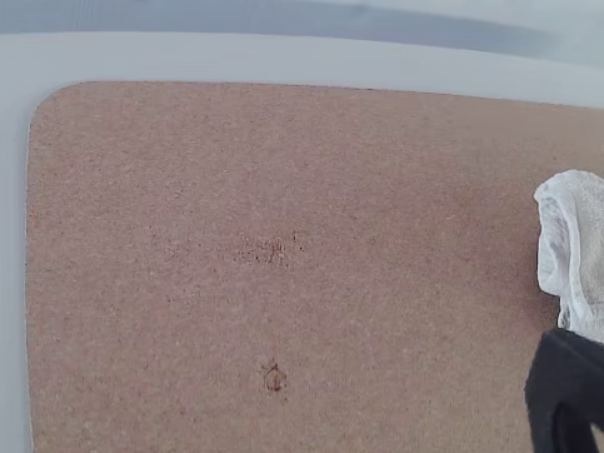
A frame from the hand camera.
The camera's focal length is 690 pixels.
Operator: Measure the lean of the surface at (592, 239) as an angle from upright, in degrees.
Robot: 74 deg
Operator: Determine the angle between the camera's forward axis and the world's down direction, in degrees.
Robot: 34 deg
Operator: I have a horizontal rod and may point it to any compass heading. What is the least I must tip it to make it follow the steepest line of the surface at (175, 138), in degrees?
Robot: 0 deg
